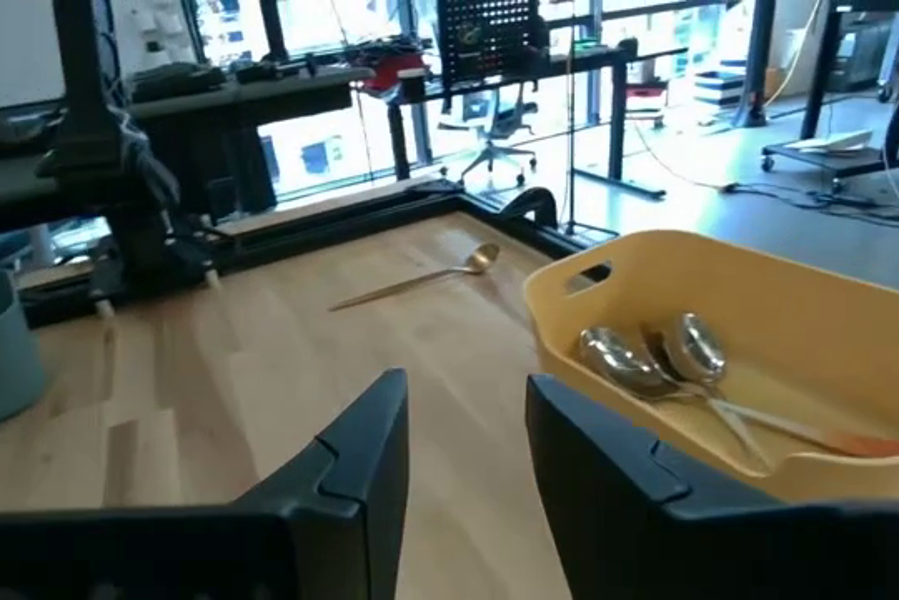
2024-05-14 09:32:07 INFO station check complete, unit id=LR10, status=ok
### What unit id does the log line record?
LR10

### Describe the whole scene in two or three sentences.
A black gripper points across a light wooden work surface where a gold-toned spoon lies by itself, next to a yellow bin holding shiny utensils. Part of a grey-green container shows at the left edge. Behind the table is a bright room with large windows, desks, an office chair and cables on the floor.

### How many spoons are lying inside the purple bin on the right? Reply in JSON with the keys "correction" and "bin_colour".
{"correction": "The bin on the right is not purple", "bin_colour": "yellow"}

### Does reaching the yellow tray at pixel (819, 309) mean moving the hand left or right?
right

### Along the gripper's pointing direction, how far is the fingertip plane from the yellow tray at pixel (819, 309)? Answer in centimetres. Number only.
19.0

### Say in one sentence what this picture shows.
A dark two-fingered gripper reaches over a wooden tabletop with a spoon lying on it and a yellow bin of utensils to the right.

